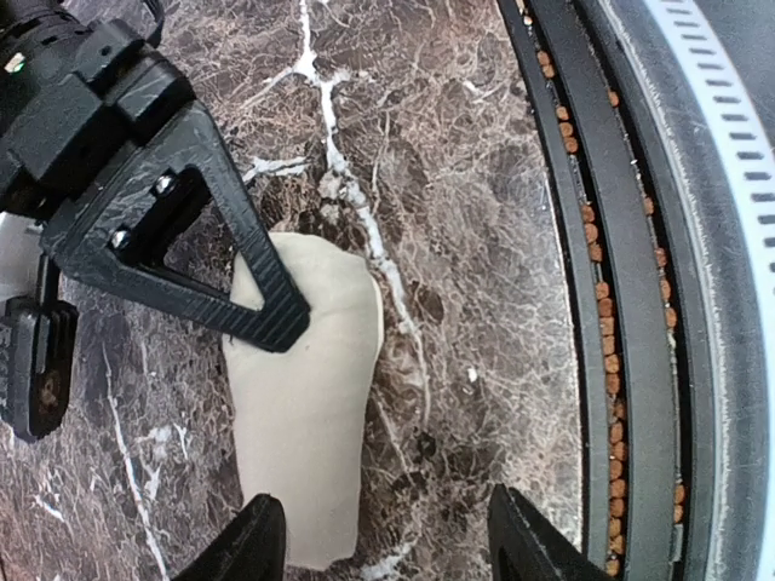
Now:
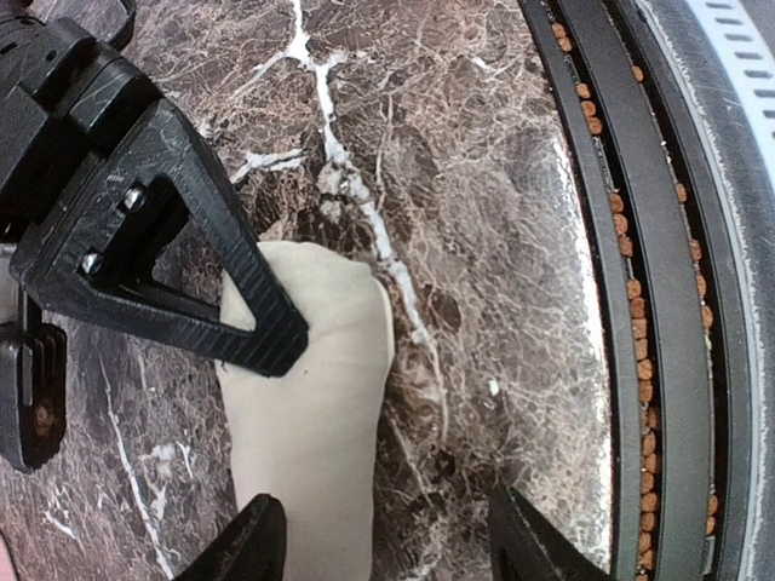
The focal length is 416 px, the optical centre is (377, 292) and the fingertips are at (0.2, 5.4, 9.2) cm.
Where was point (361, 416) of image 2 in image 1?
[354, 392]
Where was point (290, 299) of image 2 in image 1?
[295, 283]
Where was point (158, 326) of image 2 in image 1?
[176, 299]
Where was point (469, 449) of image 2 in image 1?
[448, 431]
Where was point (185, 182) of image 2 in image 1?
[212, 173]
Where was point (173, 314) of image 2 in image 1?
[191, 290]
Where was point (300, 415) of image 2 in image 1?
[299, 388]
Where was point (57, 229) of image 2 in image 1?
[92, 206]
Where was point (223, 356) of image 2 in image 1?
[232, 331]
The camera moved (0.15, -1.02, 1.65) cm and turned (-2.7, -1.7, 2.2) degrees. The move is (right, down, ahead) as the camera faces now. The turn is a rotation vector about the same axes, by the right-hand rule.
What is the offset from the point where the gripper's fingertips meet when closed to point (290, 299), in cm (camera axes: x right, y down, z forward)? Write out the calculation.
Same point in image 1: (295, 283)
Lens distortion: small
With the camera's turn undone = (295, 283) rotated by (2.7, 1.7, -2.2) degrees = (307, 266)
Shift in y = 266 - 299 = -33 px
Pixels from centre = 266 - 292 = -26 px
Depth = (focal length * move down - pixels from centre * move ahead) / shift = (416 * (-1.02) - (-26) * 1.65) / (-33) = (-424.32 - (-42.9)) / (-33) = -381.42 / (-33) = 11.6 cm
Right of the camera = (x - centre x) * depth / focal length = (290 - 377) * 11.6 / 416 = -2.4 cm
Down from the camera = (y - centre y) * depth / focal length = (299 - 292) * 11.6 / 416 = 0.2 cm
Offset = (right, down, depth) - fingertips = (-2.4, 0.2, 11.6) - (0.2, 5.4, 9.2) = (-2.6, -5.2, 2.4) cm
Between the fingers? no
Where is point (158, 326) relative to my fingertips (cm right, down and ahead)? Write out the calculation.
Same point in image 1: (176, 299)
Lens distortion: large, but it has little effect on this depth
With the camera's turn undone = (176, 299) rotated by (2.7, 1.7, -2.2) degrees = (191, 287)
Shift in y = 287 - 326 = -39 px
Pixels from centre = 287 - 292 = -5 px
Depth = (focal length * move down - pixels from centre * move ahead) / shift = (416 * (-1.02) - (-5) * 1.65) / (-39) = (-424.32 - (-8.25)) / (-39) = -416.07 / (-39) = 10.7 cm
Right of the camera ≈ -6.2 cm
Down from the camera ≈ 1.0 cm
Offset = (right, down, depth) - fingertips = (-6.2, 1.0, 10.7) - (0.2, 5.4, 9.2) = (-6.4, -4.4, 1.5) cm
Between the fingers? no
